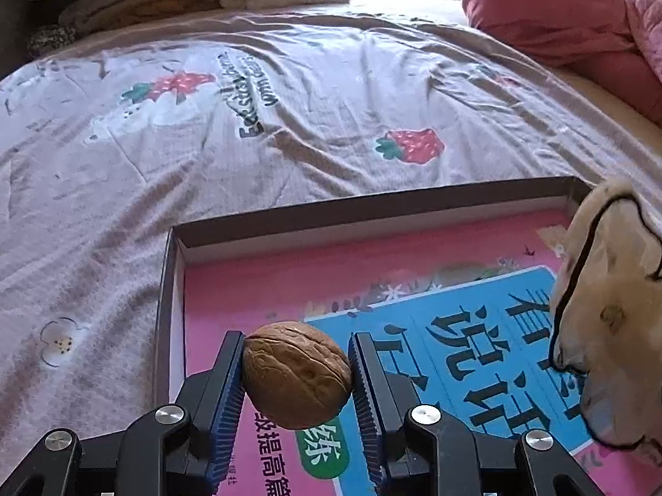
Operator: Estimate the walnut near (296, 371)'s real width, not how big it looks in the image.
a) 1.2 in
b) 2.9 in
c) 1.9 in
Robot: a
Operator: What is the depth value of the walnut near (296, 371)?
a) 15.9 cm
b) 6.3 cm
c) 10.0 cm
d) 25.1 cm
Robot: c
